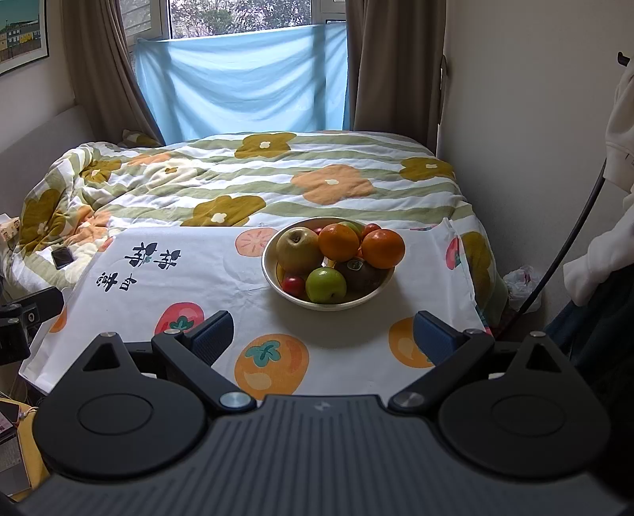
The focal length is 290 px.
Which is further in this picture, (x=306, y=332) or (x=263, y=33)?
(x=263, y=33)

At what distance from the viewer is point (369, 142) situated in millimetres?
1293

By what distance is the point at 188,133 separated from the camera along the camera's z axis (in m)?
1.640

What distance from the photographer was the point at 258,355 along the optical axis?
1.145 feet

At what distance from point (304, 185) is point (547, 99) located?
86.7 cm

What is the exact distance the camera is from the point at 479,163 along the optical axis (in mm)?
1084

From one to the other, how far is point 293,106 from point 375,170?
0.805 meters

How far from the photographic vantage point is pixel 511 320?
0.642 m

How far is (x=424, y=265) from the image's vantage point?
1.528ft

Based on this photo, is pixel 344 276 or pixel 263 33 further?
pixel 263 33

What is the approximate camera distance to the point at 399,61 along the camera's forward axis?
1.279m

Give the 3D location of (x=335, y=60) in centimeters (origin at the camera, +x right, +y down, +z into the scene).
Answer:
(8.2, -102.6, 143.3)

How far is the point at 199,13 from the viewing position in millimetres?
1190

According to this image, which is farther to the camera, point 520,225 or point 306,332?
point 520,225

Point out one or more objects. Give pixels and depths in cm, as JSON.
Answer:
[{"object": "cream fruit bowl", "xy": [274, 278], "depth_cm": 42.5}, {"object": "persimmon-print cloth", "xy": [246, 301], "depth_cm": 41.6}, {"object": "flowered duvet", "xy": [277, 174], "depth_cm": 108.3}]

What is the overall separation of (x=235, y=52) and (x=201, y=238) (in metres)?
1.378

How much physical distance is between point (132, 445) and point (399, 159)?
1.273 meters

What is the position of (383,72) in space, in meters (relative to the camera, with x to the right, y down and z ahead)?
(0.321, -0.877, 1.312)
